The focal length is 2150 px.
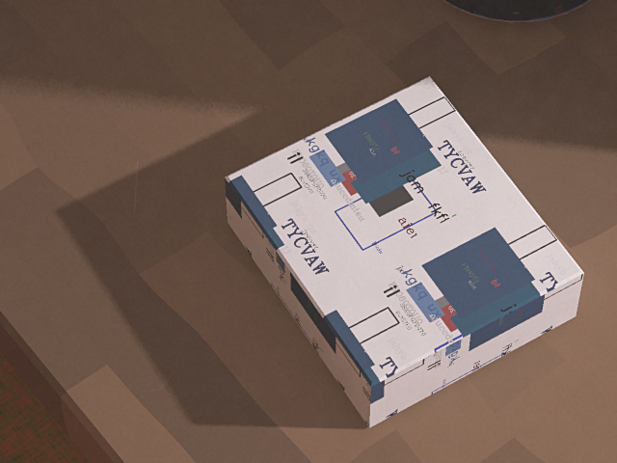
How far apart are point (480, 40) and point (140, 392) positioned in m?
0.168

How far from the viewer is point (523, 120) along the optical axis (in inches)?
27.00

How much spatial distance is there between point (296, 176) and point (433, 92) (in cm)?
5.2

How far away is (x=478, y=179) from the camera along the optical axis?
641 mm

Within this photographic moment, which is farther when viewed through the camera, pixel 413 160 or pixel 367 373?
pixel 413 160

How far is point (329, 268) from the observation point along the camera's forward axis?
2.051 feet

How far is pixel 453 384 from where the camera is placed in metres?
0.634

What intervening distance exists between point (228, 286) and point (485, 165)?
8.6 cm

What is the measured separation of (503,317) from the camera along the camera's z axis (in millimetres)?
618

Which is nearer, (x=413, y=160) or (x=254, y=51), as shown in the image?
(x=413, y=160)

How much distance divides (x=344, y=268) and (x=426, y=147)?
0.163ft

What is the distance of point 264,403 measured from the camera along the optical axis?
2.071 ft

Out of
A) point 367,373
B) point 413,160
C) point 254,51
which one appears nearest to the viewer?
point 367,373

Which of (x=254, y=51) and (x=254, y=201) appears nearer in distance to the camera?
(x=254, y=201)

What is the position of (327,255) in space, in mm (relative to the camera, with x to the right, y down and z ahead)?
(5, 7, 628)

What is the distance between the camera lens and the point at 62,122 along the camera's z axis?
687 millimetres

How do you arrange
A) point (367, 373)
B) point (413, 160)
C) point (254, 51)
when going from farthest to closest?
1. point (254, 51)
2. point (413, 160)
3. point (367, 373)

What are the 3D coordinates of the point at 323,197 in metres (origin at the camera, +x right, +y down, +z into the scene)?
(0.004, -0.010, 0.639)

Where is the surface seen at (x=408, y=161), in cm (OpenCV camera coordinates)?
(3.0, -2.1, 64.5)

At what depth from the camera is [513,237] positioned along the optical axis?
2.068ft

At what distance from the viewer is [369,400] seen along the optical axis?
61.2 centimetres

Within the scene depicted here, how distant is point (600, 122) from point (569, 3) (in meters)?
0.043
